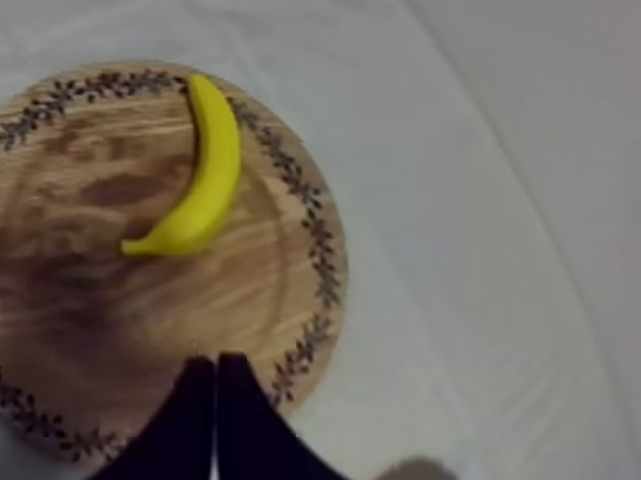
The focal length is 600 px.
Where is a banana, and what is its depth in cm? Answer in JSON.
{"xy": [184, 229], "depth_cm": 40.8}
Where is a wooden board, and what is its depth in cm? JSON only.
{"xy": [74, 321], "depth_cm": 39.8}
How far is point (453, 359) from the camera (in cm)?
48.3
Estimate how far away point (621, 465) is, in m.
0.523
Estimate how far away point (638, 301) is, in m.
0.493
